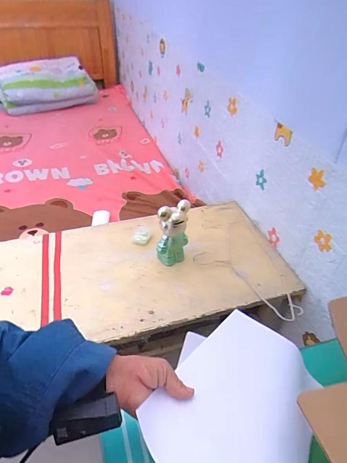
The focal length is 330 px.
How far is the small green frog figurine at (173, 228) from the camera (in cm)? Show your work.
Edges: (178, 202), (173, 265)
Real size ≈ 16.0 cm
Size in pixels = √((178 - 173)² + (265 - 202)²) = 63 px
Distance from the camera = focal length · real size / size in pixels = 330 · 16.0 / 63 = 83.8 cm
